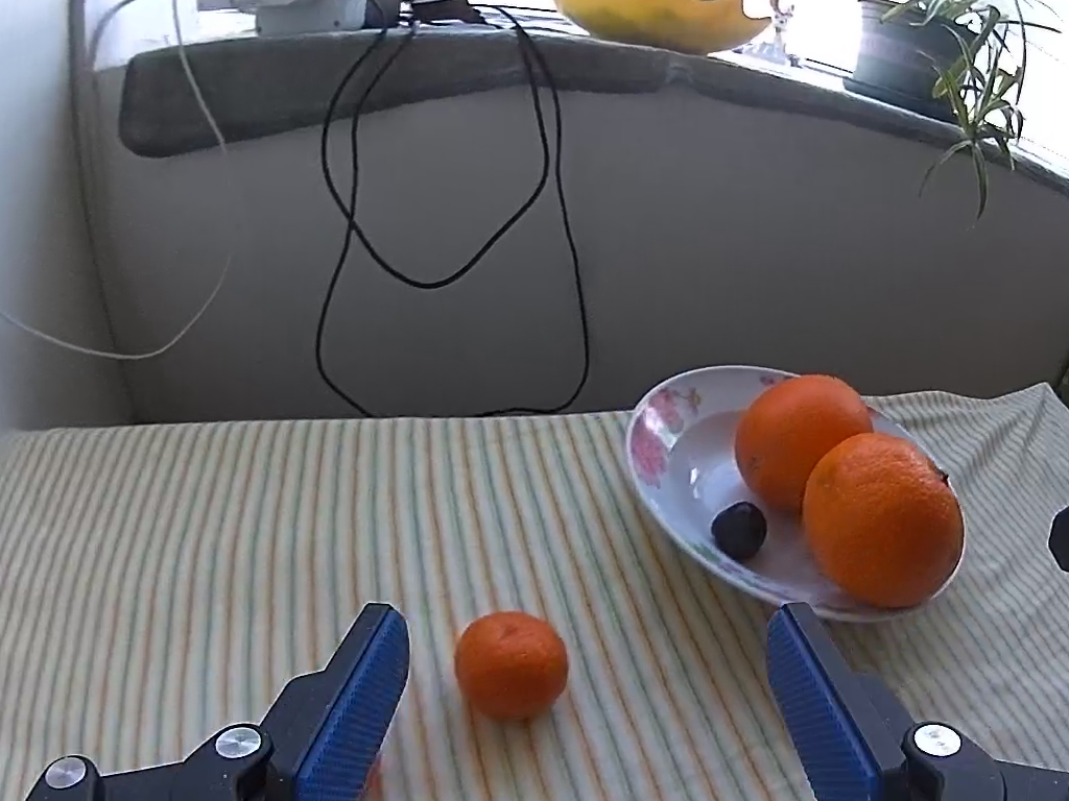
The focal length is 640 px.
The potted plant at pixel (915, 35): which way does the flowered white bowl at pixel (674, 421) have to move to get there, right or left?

right

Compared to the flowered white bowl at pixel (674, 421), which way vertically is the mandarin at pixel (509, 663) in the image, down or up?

down

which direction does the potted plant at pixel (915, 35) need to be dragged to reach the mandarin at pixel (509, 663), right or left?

left

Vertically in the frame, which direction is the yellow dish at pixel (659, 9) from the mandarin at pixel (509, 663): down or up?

up

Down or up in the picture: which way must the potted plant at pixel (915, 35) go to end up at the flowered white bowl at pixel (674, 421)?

down

